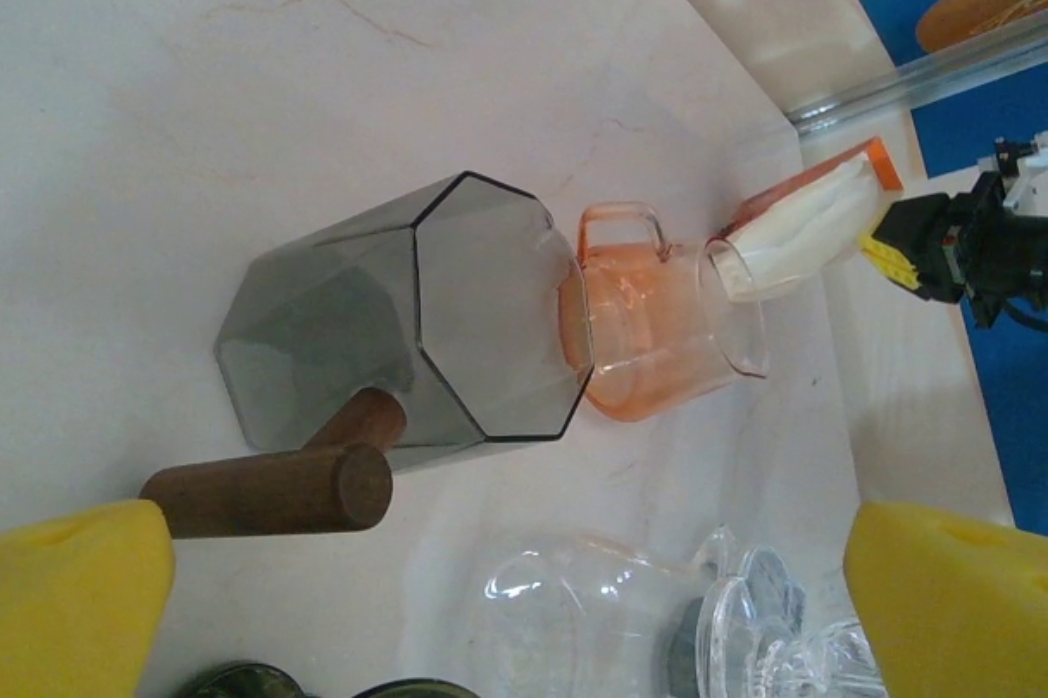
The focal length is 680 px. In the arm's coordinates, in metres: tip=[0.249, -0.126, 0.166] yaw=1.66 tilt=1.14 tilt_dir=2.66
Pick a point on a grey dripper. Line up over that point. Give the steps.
Grey dripper: pixel (412, 311)
Where the gripper would land: (90, 561)
Error right in the image ≈ 0.030 m
Error up in the image ≈ 0.059 m
Image right, in the arm's axes = (cos(yaw), sin(yaw)) = (cos(1.66), sin(1.66)) = (-0.089, 0.996)
Image up, in the arm's axes = (-sin(yaw), cos(yaw)) = (-0.996, -0.089)
Move = error right · image right + error up · image up = 0.030 · (-0.089, 0.996) + 0.059 · (-0.996, -0.089) = (-0.061, 0.025) m
Target = tip + move = (0.249, -0.126) + (-0.061, 0.025) = (0.188, -0.101) m
Distance to move = √((-0.061)² + 0.025²) = 0.066 m
Lined up to begin with (within 0.02 m)? 0.066 ≥ 0.02, so no
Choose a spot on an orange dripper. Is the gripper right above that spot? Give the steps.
Orange dripper: pixel (661, 343)
Where the gripper would land: (90, 561)
Error right in the image ≈ 0.227 m
Error up in the image ≈ 0.108 m
Image right, in the arm's axes = (cos(yaw), sin(yaw)) = (cos(1.66), sin(1.66)) = (-0.089, 0.996)
Image up, in the arm's axes = (-sin(yaw), cos(yaw)) = (-0.996, -0.089)
Move = error right · image right + error up · image up = 0.227 · (-0.089, 0.996) + 0.108 · (-0.996, -0.089) = (-0.128, 0.216) m
Target = tip + move = (0.249, -0.126) + (-0.128, 0.216) = (0.121, 0.090) m
Distance to move = √((-0.128)² + 0.216²) = 0.251 m
Lined up (within 0.02 m)? 0.251 ≥ 0.02, so no
